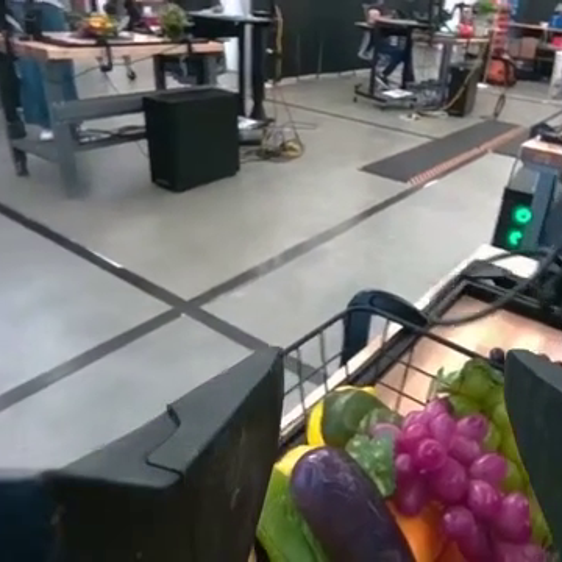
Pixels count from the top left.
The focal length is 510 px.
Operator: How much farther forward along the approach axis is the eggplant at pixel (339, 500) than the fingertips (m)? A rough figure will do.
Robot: 0.10 m
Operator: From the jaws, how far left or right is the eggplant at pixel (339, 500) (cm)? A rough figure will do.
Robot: Left by 2 cm
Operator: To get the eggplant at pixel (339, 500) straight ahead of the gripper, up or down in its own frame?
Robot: Down
